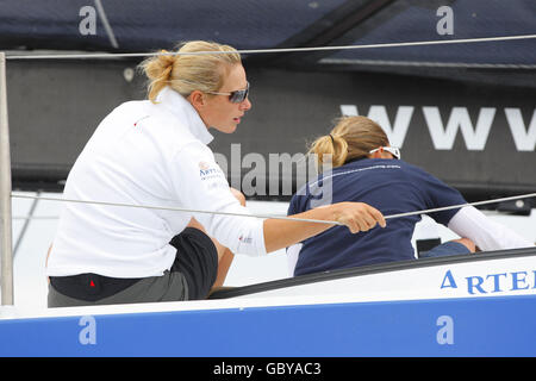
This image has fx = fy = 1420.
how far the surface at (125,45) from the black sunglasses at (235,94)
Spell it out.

one hundred nineteen centimetres

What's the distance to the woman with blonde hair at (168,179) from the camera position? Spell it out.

four hundred twenty-one centimetres

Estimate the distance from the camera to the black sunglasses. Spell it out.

four hundred thirty-four centimetres

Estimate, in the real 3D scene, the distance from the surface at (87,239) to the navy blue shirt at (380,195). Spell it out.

one hundred sixteen centimetres

